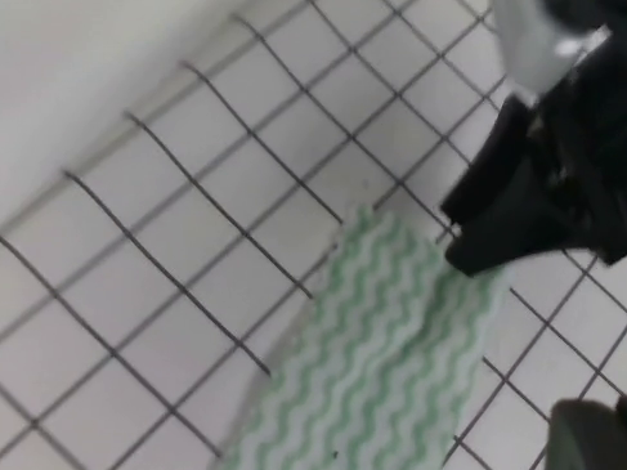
The surface at 415,249 vs the surface at 605,43: is the first one farther from the camera?
A) Yes B) No
A
What's the distance from my viewpoint to the surface at 547,37?
A) 275 mm B) 133 mm C) 566 mm D) 1166 mm
A
The surface at 286,92 or the surface at 599,244, farther from camera?
A) the surface at 286,92 B) the surface at 599,244
A
Give me the range from the camera to the surface at 133,45.
A) 41 mm B) 86 mm C) 180 mm D) 377 mm
D
For this image, determine the depth of the surface at 473,171.
A) 82 mm B) 38 mm C) 174 mm D) 369 mm
D
I want to know how far the surface at 133,45 is from the surface at 547,37.
A) 198 mm B) 1018 mm C) 590 mm D) 342 mm
A
Estimate the true distance between the surface at 599,244 and the surface at 286,92.
A) 94 mm B) 43 mm C) 206 mm D) 452 mm
C
